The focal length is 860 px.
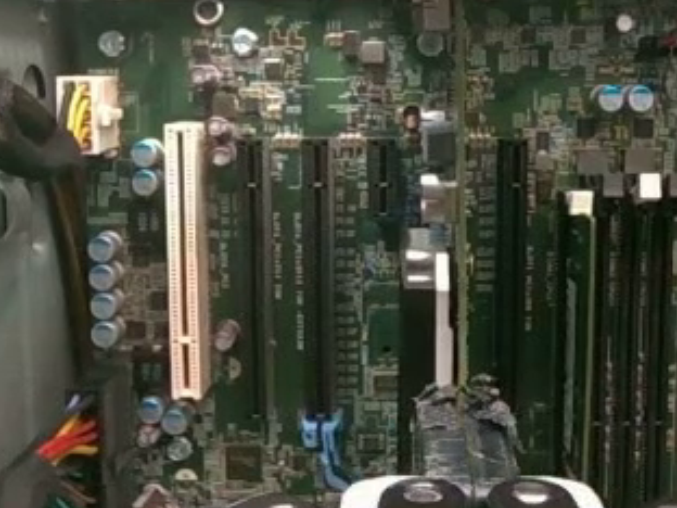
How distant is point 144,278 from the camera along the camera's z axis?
28.3cm

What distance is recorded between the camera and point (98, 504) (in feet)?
0.897

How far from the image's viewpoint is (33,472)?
0.241 m

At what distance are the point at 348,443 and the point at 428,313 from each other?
3.89 inches

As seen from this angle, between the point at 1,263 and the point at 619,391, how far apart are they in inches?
7.51

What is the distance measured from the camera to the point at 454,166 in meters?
0.207

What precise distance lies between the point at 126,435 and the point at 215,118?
10.4 cm

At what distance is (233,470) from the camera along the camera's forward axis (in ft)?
0.964

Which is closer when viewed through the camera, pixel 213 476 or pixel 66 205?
pixel 66 205

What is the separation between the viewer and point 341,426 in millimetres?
288

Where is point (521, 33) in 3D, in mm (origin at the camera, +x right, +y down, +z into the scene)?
(58, -69, 260)

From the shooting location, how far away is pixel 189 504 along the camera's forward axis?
0.297 meters

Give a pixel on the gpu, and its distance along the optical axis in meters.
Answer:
(428,285), 0.205 meters

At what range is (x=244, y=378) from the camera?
0.287 meters

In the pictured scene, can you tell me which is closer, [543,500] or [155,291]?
[543,500]

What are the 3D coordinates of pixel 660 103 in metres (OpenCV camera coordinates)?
(0.102, -0.048, 0.260)

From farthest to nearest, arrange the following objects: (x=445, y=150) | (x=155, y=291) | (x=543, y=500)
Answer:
(x=155, y=291) > (x=445, y=150) > (x=543, y=500)
